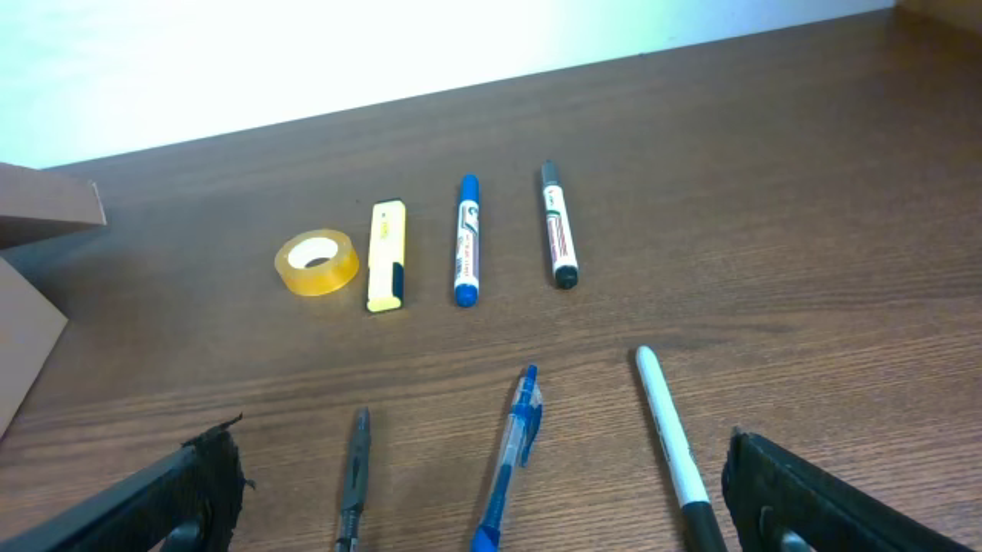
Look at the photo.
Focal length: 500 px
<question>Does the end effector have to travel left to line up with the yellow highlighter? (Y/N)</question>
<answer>Y</answer>
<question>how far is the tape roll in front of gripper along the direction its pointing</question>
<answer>24.0 cm</answer>
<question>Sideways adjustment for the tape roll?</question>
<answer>Left: 12.3 cm</answer>
